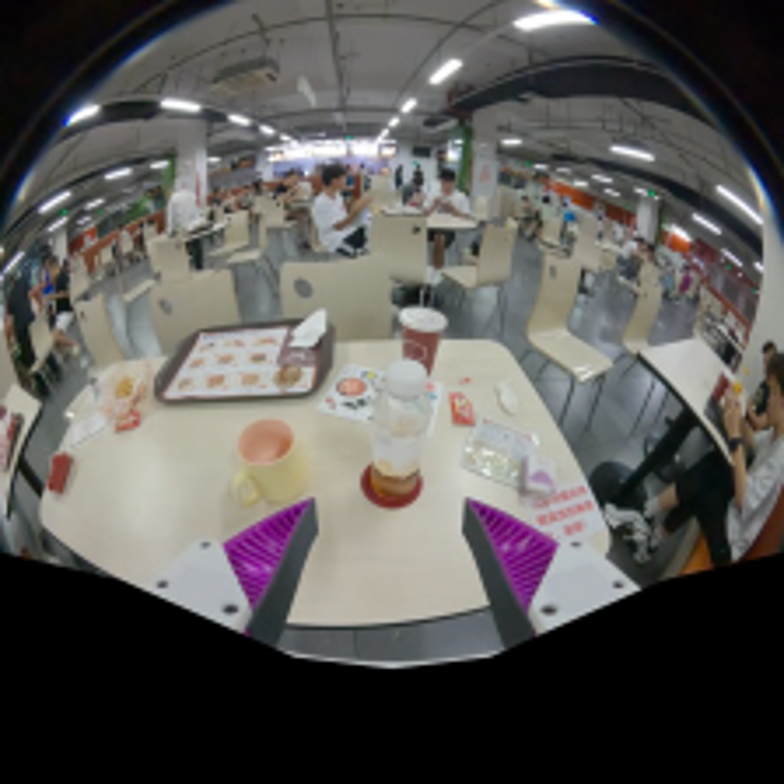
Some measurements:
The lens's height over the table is 39.6 centimeters.
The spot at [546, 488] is 2.6 centimeters above the table.
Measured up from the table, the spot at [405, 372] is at 21.1 centimeters.
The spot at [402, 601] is 0.0 centimeters above the table.
